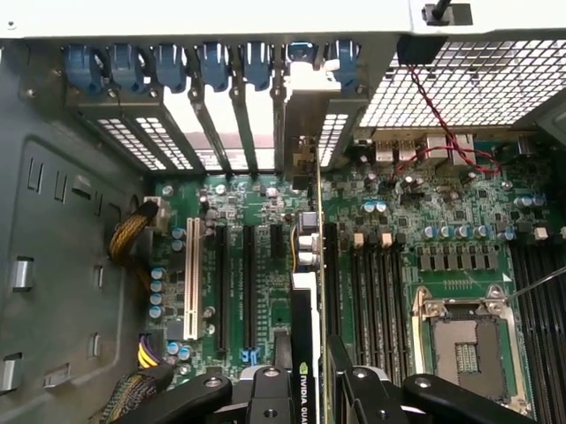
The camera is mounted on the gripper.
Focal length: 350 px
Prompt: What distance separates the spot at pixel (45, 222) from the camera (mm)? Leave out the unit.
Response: 158

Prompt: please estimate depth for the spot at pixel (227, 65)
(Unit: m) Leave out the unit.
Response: 0.163

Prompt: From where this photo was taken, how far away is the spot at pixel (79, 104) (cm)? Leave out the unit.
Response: 17.0

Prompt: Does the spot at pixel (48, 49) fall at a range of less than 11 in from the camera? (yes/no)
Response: Yes

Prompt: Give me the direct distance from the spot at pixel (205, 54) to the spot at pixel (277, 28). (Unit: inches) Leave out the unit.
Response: 1.6

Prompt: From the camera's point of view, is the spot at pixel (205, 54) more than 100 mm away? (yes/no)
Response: Yes

